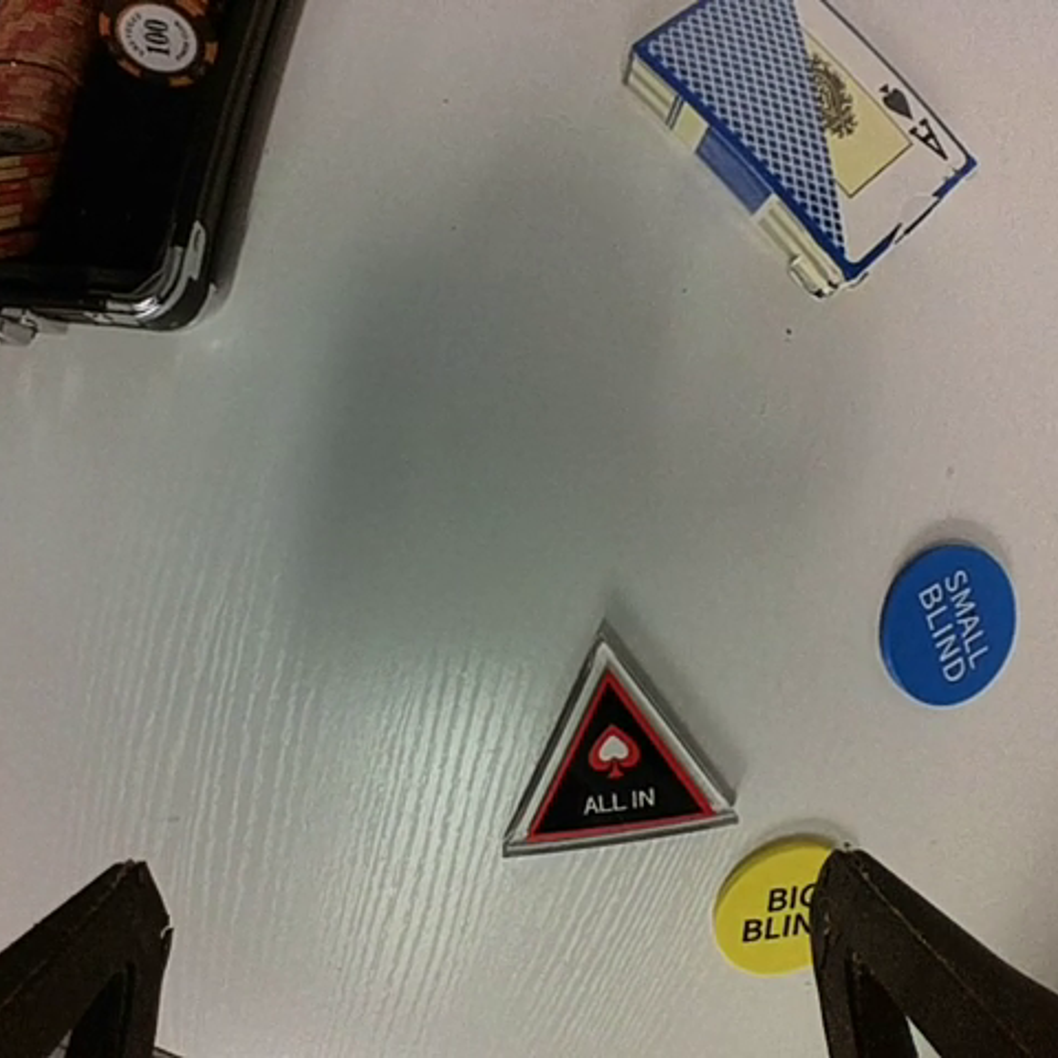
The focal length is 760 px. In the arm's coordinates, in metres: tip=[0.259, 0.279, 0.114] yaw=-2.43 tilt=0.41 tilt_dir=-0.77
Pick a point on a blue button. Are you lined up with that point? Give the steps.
Blue button: pixel (948, 611)
Where the gripper would land: (500, 694)
Offset right in the picture ≈ 0.137 m
Offset up in the picture ≈ 0.020 m
Picture right, in the arm's axes = (cos(yaw), sin(yaw)) = (cos(-2.43), sin(-2.43)) = (-0.757, -0.653)
Picture up, in the arm's axes = (-sin(yaw), cos(yaw)) = (0.653, -0.757)
Move = offset right × picture right + offset up × picture up = 0.137 × (-0.757, -0.653) + 0.020 × (0.653, -0.757) = (-0.091, -0.105) m
New position = tip + move = (0.259, 0.279) + (-0.091, -0.105) = (0.168, 0.174) m
Length of the move = √((-0.091)² + (-0.105)²) = 0.139 m
Lined up (within 0.02 m)? 0.139 ≥ 0.02, so no
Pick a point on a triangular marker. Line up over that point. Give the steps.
Triangular marker: pixel (620, 776)
Where the gripper would land: (500, 694)
Offset right in the picture ≈ 0.034 m
Offset up in the picture ≈ -0.024 m
Picture right, in the arm's axes = (cos(yaw), sin(yaw)) = (cos(-2.43), sin(-2.43)) = (-0.757, -0.653)
Picture up, in the arm's axes = (-sin(yaw), cos(yaw)) = (0.653, -0.757)
Move = offset right × picture right + offset up × picture up = 0.034 × (-0.757, -0.653) + (-0.024) × (0.653, -0.757) = (-0.041, -0.004) m
New position = tip + move = (0.259, 0.279) + (-0.041, -0.004) = (0.218, 0.275) m
Length of the move = √((-0.041)² + (-0.004)²) = 0.041 m
Lined up before the move (within 0.02 m)? 0.041 ≥ 0.02, so no
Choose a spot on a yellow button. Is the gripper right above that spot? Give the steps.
Yellow button: pixel (761, 904)
Where the gripper would land: (500, 694)
Offset right in the picture ≈ 0.082 m
Offset up in the picture ≈ -0.073 m
Picture right, in the arm's axes = (cos(yaw), sin(yaw)) = (cos(-2.43), sin(-2.43)) = (-0.757, -0.653)
Picture up, in the arm's axes = (-sin(yaw), cos(yaw)) = (0.653, -0.757)
Move = offset right × picture right + offset up × picture up = 0.082 × (-0.757, -0.653) + (-0.073) × (0.653, -0.757) = (-0.110, 0.002) m
New position = tip + move = (0.259, 0.279) + (-0.110, 0.002) = (0.149, 0.281) m
Length of the move = √((-0.110)² + 0.002²) = 0.110 m
Lined up (within 0.02 m)? 0.110 ≥ 0.02, so no
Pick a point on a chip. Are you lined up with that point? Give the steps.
Chip: pixel (159, 42)
Where the gripper would land: (500, 694)
Offset right in the picture ≈ -0.096 m
Offset up in the picture ≈ 0.192 m
Picture right, in the arm's axes = (cos(yaw), sin(yaw)) = (cos(-2.43), sin(-2.43)) = (-0.757, -0.653)
Picture up, in the arm's axes = (-sin(yaw), cos(yaw)) = (0.653, -0.757)
Move = offset right × picture right + offset up × picture up = -0.096 × (-0.757, -0.653) + 0.192 × (0.653, -0.757) = (0.198, -0.083) m
New position = tip + move = (0.259, 0.279) + (0.198, -0.083) = (0.457, 0.196) m
Length of the move = √(0.198² + (-0.083)²) = 0.215 m
Lined up (within 0.02 m)? 0.215 ≥ 0.02, so no
